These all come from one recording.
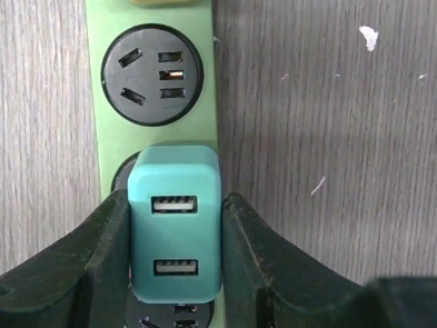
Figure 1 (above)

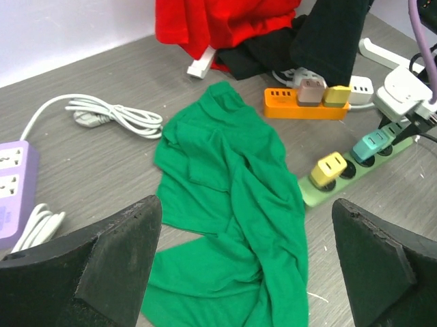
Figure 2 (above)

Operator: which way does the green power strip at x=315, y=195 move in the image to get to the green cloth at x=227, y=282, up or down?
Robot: down
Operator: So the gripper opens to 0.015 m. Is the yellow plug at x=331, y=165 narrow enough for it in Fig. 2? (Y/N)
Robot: N
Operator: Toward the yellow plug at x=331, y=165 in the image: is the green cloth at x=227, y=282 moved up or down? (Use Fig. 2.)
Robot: up
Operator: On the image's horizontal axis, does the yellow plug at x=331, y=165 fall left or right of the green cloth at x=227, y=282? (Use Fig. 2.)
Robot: right
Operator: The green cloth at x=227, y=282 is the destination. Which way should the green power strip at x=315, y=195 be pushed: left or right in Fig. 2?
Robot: left
